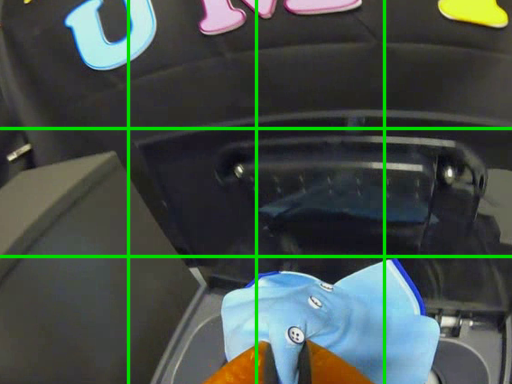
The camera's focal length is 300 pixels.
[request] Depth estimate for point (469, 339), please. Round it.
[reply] Approximately 9 inches.
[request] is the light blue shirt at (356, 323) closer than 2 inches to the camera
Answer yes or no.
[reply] No.
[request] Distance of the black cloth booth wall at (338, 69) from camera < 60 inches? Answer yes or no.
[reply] Yes.
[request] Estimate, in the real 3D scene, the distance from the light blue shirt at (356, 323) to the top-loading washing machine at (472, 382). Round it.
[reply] Approximately 8 inches.
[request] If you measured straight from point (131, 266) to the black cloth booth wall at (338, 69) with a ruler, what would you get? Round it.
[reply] Approximately 24 inches.
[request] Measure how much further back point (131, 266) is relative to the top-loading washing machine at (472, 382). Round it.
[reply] Approximately 6 inches.
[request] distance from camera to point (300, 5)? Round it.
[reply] Approximately 21 inches.
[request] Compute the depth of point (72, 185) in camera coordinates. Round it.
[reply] Approximately 11 inches.
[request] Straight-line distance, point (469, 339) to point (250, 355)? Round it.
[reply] Approximately 11 inches.
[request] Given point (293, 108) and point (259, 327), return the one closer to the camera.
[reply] Point (259, 327).
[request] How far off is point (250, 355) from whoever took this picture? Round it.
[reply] Approximately 5 inches.
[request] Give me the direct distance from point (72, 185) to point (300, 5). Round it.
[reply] Approximately 24 inches.
